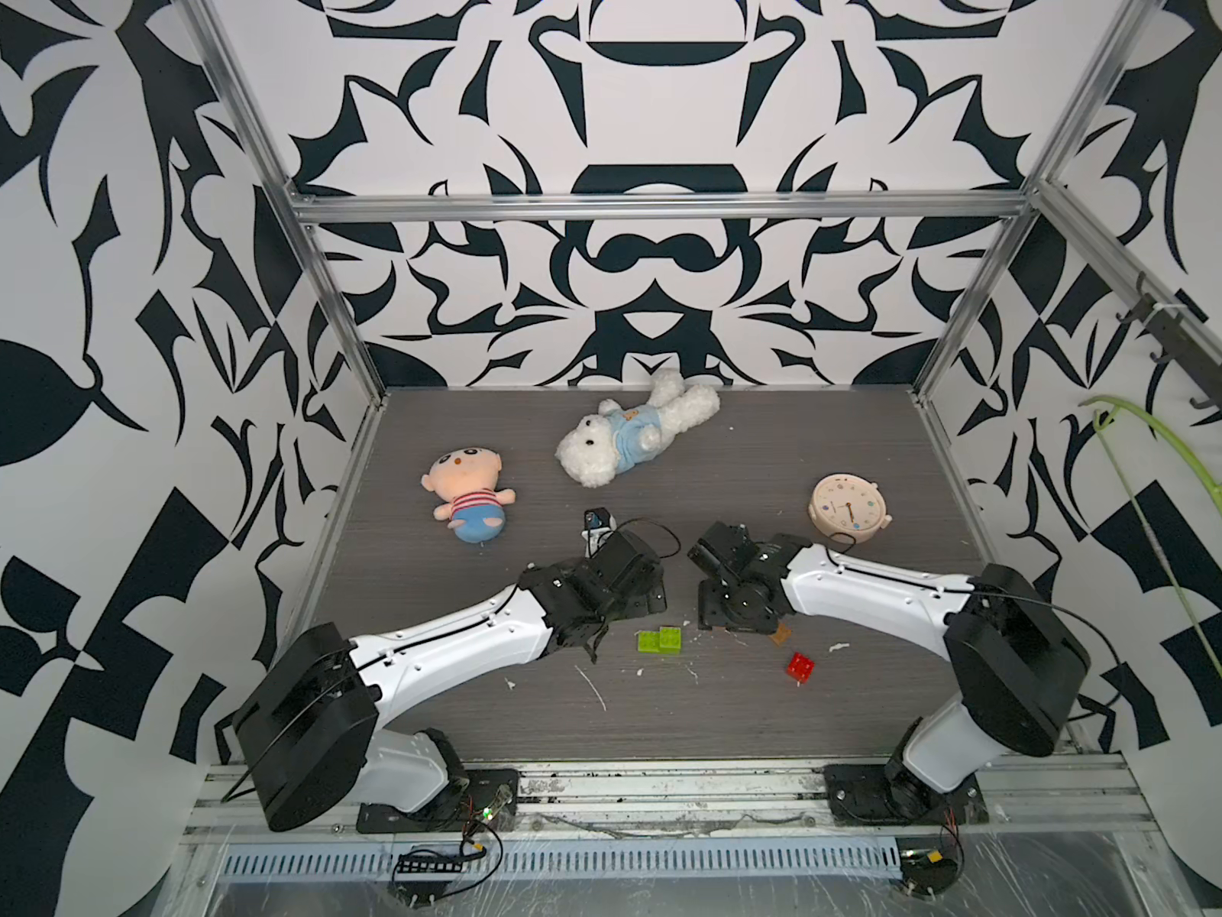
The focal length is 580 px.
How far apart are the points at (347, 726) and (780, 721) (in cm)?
62.0
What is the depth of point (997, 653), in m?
0.452
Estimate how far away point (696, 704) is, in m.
0.837
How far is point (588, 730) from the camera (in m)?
0.814
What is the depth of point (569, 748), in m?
0.794
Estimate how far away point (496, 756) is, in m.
0.789
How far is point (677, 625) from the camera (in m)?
0.892
